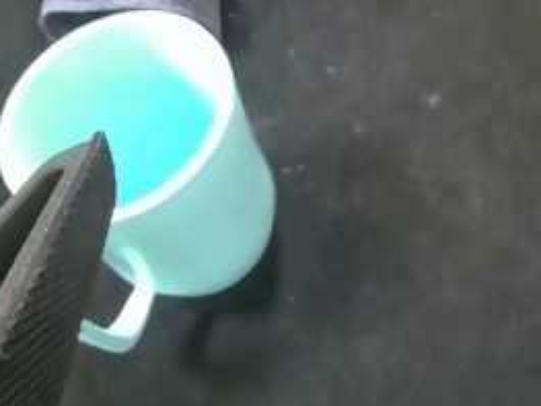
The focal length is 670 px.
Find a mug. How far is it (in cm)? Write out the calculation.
Location: (136, 157)
Edges: (72, 31), (202, 295)
Apparent size = √((202 − 72)² + (295 − 31)²) = 294 px
Actual size ≈ 10.9 cm
Distance = focal length × actual size / apparent size = 670 × 10.9 / 294 = 24.8 cm
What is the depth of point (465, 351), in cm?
25.1
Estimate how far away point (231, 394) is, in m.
0.26
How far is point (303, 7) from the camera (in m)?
0.34
